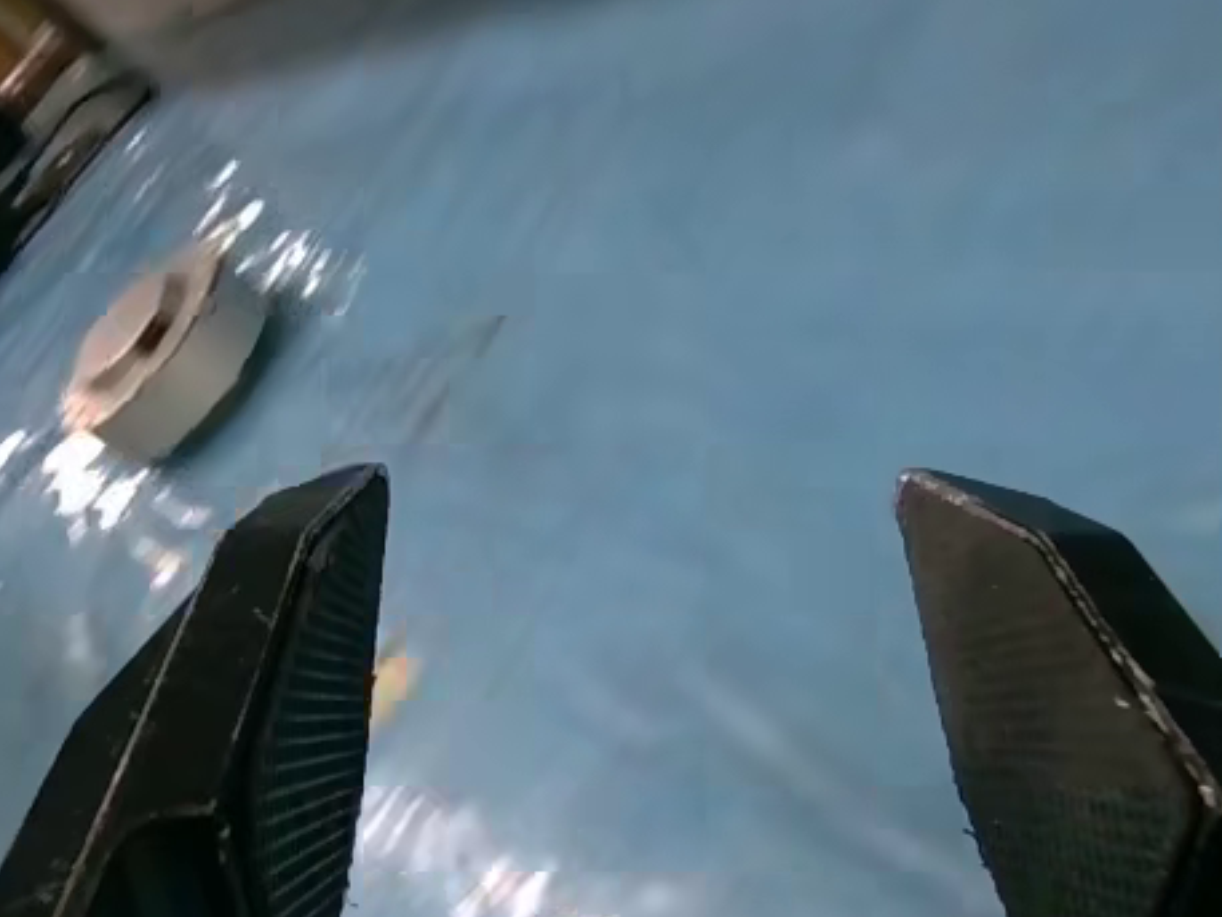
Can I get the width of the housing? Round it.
~8 cm
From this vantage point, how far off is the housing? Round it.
~39 cm
